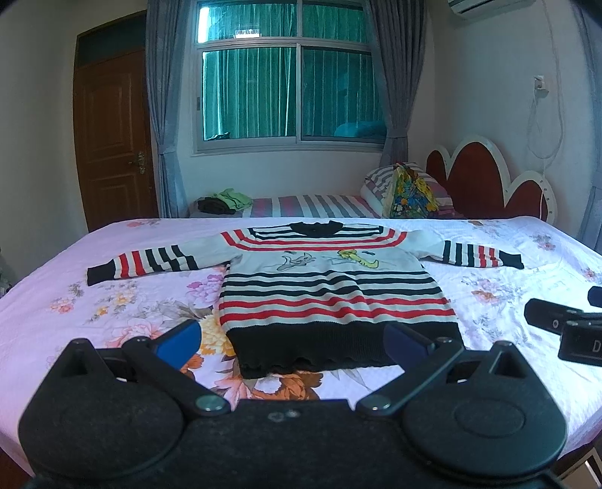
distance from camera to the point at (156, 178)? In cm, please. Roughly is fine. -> 190
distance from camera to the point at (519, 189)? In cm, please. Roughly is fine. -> 117
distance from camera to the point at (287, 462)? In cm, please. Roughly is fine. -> 4
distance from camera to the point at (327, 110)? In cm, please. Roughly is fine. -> 205
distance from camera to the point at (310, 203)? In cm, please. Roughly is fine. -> 199
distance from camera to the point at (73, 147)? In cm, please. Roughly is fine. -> 175
